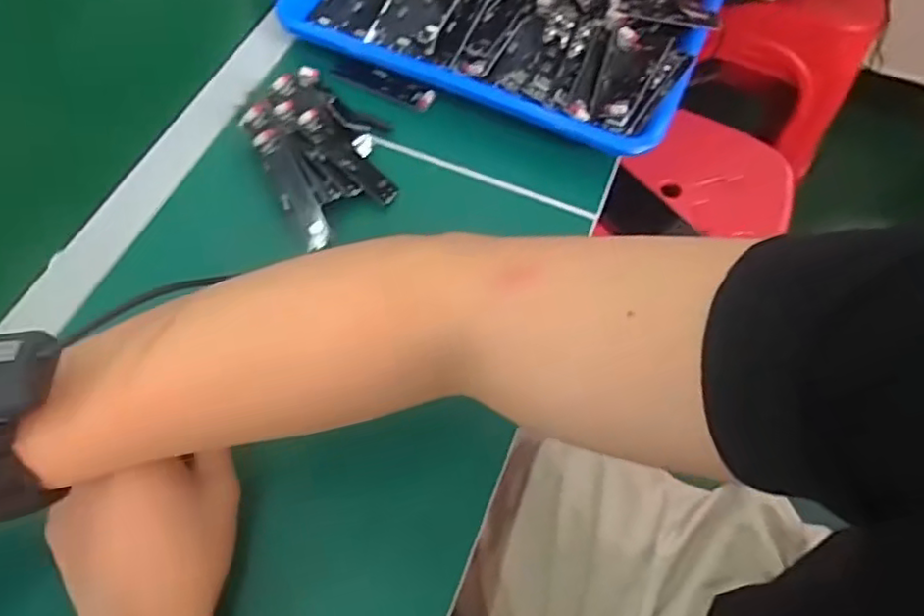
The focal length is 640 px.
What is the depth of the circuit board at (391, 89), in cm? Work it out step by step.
Endpoints: (336, 64), (433, 103)
True size ≈ 8.6 cm
Apparent size = √((433 − 336)² + (103 − 64)²) = 105 px
Depth = focal length × true size ÷ apparent size = 640 × 8.6 ÷ 105 = 52.4 cm
